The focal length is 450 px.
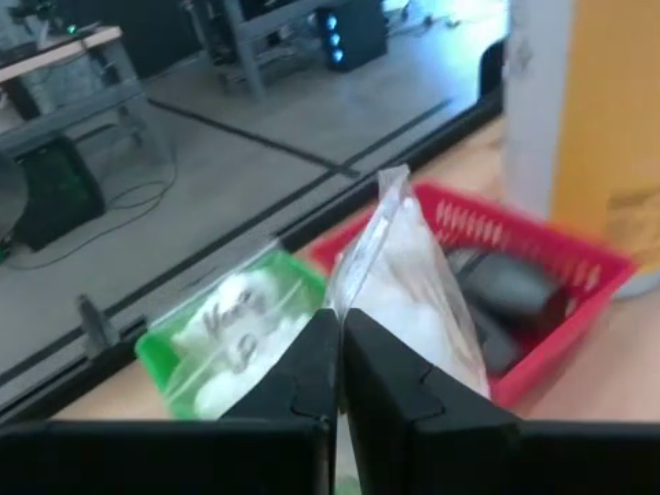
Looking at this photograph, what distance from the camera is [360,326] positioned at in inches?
3.70

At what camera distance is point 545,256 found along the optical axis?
0.914 feet

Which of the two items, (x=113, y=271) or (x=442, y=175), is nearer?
(x=442, y=175)

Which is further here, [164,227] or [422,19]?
[422,19]

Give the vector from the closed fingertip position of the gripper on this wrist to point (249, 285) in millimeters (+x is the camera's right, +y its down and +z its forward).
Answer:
(-55, 4, 173)

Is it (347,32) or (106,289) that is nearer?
(106,289)

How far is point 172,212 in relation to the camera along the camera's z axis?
247.7 cm

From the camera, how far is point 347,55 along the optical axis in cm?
359.8

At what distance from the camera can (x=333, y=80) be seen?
3.63m

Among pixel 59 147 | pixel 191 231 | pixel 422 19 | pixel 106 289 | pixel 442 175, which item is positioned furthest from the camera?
pixel 422 19

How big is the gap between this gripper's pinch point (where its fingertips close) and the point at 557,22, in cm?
19.1

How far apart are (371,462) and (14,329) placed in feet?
7.97

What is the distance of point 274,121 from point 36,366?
2.18 m

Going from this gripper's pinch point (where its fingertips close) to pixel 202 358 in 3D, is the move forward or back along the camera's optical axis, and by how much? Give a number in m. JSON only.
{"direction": "forward", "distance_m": 0.139}

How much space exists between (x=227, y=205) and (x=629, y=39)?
7.551ft

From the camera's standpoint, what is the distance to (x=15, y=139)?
7.528ft

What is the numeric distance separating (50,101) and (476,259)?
2.95 meters

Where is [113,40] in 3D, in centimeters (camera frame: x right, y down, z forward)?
(-129.9, -124.0, 259.0)

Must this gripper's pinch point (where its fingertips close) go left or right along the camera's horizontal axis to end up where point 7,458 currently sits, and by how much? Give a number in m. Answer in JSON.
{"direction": "left", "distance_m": 0.029}

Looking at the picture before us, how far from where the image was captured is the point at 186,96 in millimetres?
4121

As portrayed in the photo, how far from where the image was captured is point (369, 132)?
2.70 metres

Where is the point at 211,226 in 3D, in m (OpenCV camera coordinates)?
(-0.613, -0.109, 2.261)

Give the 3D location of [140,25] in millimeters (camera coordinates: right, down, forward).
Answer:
(-1523, -1787, 3494)

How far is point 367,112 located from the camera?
2.96 m

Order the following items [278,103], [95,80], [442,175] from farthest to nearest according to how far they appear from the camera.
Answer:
[278,103] → [95,80] → [442,175]

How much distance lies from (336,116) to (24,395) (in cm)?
292.3

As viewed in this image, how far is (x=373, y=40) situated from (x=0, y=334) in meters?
3.29
